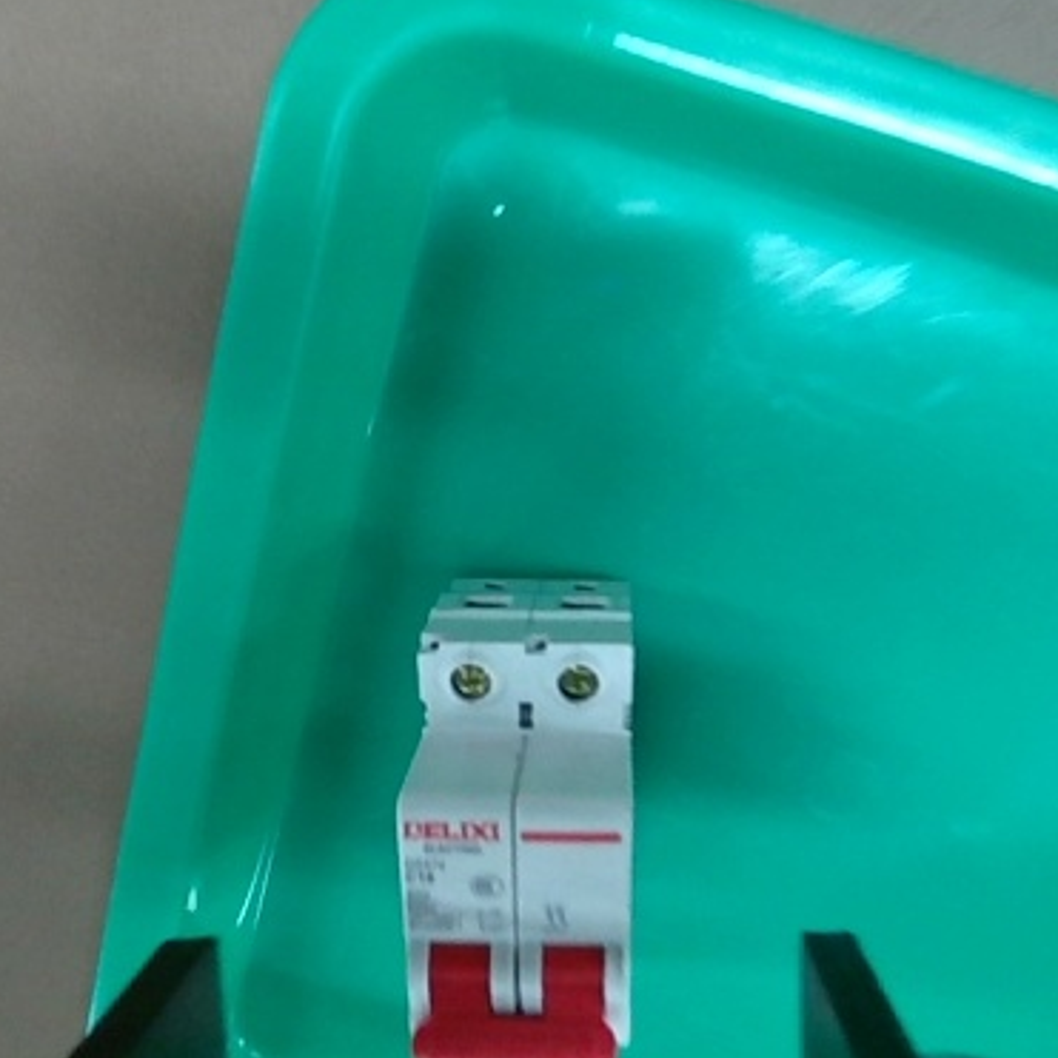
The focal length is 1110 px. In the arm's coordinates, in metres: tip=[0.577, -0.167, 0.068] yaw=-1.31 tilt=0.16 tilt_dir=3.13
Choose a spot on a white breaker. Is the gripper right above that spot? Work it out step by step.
White breaker: pixel (523, 817)
Going straight down, the gripper lands at: (515, 933)
Error right in the picture ≈ 0.002 m
Error up in the picture ≈ 0.020 m
Picture right, in the arm's axes = (cos(yaw), sin(yaw)) = (cos(-1.31), sin(-1.31)) = (0.258, -0.966)
Picture up, in the arm's axes = (-sin(yaw), cos(yaw)) = (0.966, 0.258)
Move = error right × picture right + error up × picture up = 0.002 × (0.258, -0.966) + 0.020 × (0.966, 0.258) = (0.020, 0.003) m
Goal = tip + move = (0.577, -0.167) + (0.020, 0.003) = (0.597, -0.164) m
Distance to move = √(0.020² + 0.003²) = 0.02022 m
Lined up (within 0.02 m)? 0.02022 ≥ 0.02, so no
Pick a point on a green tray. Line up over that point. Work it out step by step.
Green tray: pixel (945, 588)
Going straight down, the gripper lands at: (515, 933)
Error right in the picture ≈ 0.080 m
Error up in the picture ≈ 0.038 m
Picture right, in the arm's axes = (cos(yaw), sin(yaw)) = (cos(-1.31), sin(-1.31)) = (0.258, -0.966)
Picture up, in the arm's axes = (-sin(yaw), cos(yaw)) = (0.966, 0.258)
Move = error right × picture right + error up × picture up = 0.080 × (0.258, -0.966) + 0.038 × (0.966, 0.258) = (0.057, -0.067) m
Goal = tip + move = (0.577, -0.167) + (0.057, -0.067) = (0.634, -0.234) m
Distance to move = √(0.057² + (-0.067)²) = 0.088 m
Lined up to begin with (within 0.02 m)? 0.088 ≥ 0.02, so no
